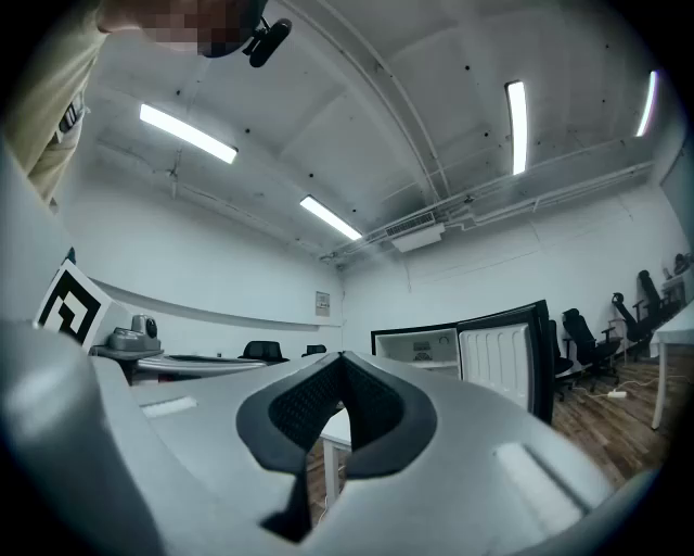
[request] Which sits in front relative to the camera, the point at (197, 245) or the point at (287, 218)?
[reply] The point at (197, 245)
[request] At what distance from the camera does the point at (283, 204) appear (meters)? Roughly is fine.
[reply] 2.8 meters
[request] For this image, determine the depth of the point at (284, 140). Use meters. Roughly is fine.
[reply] 1.8 meters
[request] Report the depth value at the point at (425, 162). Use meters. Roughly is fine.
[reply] 2.1 meters
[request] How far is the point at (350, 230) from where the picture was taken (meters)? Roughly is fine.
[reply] 2.7 meters
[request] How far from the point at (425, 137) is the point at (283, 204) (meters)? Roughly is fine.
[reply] 2.5 meters
